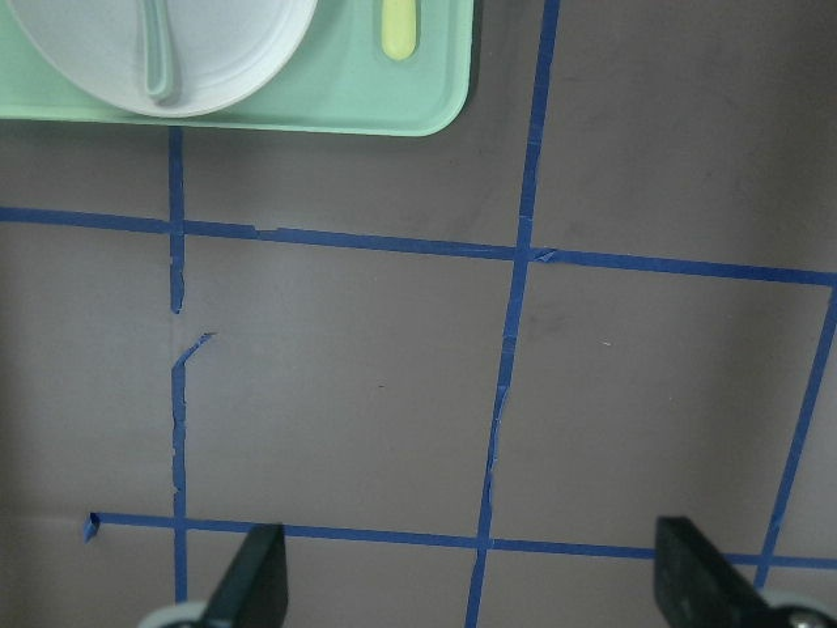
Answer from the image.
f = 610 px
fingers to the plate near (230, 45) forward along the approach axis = 256 mm
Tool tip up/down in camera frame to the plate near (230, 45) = up
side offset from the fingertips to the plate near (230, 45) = left: 138 mm
